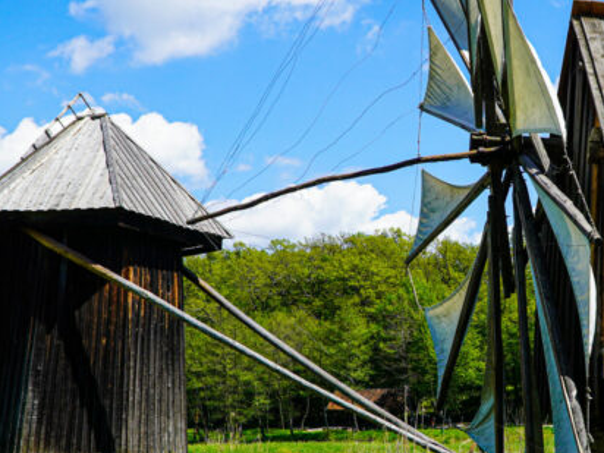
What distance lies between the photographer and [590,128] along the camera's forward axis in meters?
10.9

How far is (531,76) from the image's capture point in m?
9.25

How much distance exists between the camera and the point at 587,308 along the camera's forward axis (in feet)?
28.6

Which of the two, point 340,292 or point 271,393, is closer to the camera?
point 271,393

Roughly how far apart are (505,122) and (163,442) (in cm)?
1464

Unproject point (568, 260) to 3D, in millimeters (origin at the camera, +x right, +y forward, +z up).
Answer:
(2593, 8973, -333)

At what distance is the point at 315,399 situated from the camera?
5352 cm

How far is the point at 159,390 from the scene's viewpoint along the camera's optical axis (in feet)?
74.5

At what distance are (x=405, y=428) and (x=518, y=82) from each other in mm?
4084

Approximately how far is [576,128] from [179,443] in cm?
1437

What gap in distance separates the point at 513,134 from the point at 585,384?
8.89 feet

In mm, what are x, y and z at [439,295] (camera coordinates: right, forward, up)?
(8000, 54735, -4030)

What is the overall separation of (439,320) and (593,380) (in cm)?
306

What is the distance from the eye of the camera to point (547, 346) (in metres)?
9.40

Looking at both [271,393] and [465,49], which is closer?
[465,49]

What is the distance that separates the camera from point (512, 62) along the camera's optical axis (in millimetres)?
9379

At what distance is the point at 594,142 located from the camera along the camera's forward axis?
976 cm

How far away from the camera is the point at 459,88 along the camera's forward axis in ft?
37.1

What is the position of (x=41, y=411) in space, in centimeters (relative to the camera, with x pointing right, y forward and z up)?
(-542, 2147, -392)

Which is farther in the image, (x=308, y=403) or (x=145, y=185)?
(x=308, y=403)

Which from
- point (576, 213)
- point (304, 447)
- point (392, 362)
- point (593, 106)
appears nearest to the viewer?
point (576, 213)

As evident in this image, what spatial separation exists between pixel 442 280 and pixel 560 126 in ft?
182

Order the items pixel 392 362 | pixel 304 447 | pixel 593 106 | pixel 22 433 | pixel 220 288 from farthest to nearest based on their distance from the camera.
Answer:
pixel 220 288 → pixel 392 362 → pixel 304 447 → pixel 22 433 → pixel 593 106
